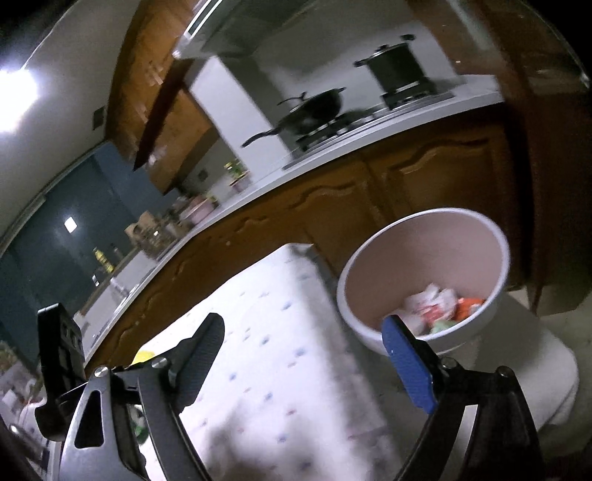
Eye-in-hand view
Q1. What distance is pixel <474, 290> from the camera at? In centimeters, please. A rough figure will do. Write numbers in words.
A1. Twenty-seven centimetres.

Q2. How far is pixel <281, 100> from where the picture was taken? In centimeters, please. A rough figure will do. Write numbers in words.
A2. One hundred eight centimetres.

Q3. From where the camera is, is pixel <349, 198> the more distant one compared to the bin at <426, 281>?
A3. Yes.

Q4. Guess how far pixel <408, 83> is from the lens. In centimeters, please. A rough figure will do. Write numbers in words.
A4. Fifty-eight centimetres.

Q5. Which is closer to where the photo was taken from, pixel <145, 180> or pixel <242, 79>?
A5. Pixel <242, 79>.

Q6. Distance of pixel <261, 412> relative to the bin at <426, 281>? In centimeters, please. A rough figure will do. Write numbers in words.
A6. Thirty-one centimetres.

